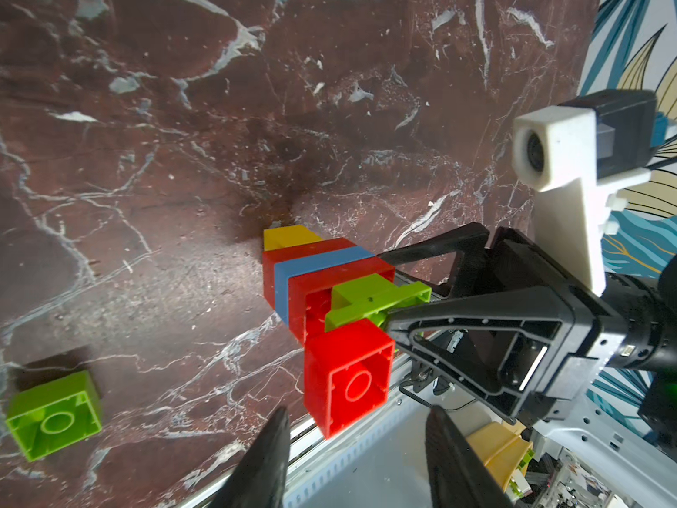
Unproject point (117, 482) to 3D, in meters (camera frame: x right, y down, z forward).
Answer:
(-0.166, 0.161, 0.234)

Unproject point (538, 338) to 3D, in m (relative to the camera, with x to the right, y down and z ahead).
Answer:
(0.092, 0.036, 0.129)

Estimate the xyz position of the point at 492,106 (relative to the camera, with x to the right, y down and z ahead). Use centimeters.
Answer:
(18.9, -16.9, 34.6)

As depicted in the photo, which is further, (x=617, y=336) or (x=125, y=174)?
(x=125, y=174)

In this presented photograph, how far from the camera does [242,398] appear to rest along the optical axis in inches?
10.82

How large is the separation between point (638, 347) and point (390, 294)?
5.70 inches

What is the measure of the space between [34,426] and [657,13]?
794mm

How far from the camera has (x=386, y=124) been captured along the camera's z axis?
266 mm

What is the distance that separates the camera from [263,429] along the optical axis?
8.4 cm

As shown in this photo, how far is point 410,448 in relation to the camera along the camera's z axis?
509 mm

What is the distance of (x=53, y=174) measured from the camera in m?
0.160

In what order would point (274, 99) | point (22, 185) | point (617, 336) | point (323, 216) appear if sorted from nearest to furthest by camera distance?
1. point (617, 336)
2. point (22, 185)
3. point (274, 99)
4. point (323, 216)

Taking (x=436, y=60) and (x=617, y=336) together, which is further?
(x=436, y=60)

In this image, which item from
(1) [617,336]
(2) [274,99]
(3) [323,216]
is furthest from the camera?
(3) [323,216]

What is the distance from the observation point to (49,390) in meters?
0.180

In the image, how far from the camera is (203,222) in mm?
207

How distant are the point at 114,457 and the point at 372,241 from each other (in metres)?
0.262

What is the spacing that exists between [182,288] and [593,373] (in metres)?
0.248

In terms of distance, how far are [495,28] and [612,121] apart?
269 mm

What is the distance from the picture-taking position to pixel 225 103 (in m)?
0.191

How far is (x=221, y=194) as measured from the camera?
0.681 ft

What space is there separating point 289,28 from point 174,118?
0.094 metres

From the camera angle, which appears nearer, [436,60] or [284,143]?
[284,143]
